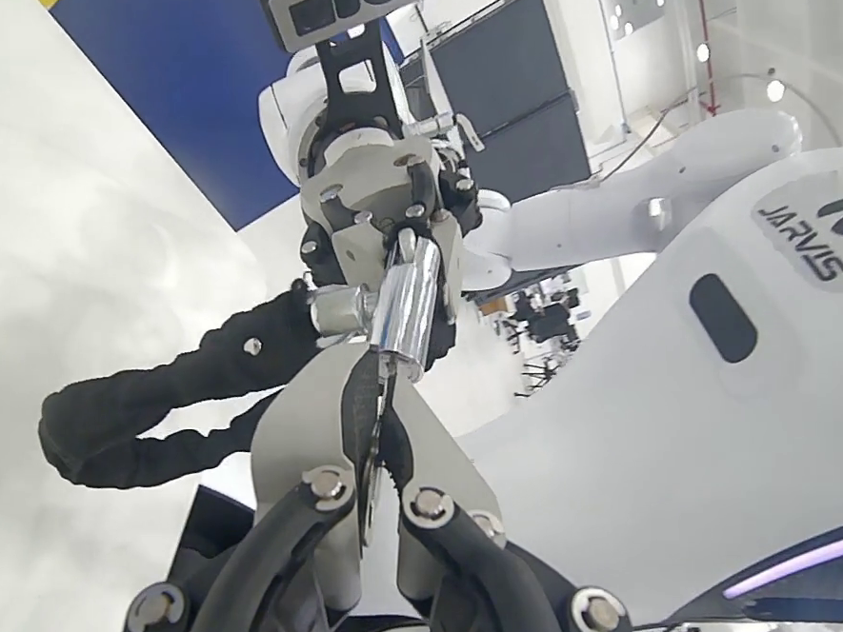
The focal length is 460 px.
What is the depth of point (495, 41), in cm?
303.7
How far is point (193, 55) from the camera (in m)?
0.62
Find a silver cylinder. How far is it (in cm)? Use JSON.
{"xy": [411, 280], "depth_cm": 14.6}
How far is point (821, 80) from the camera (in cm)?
378.6
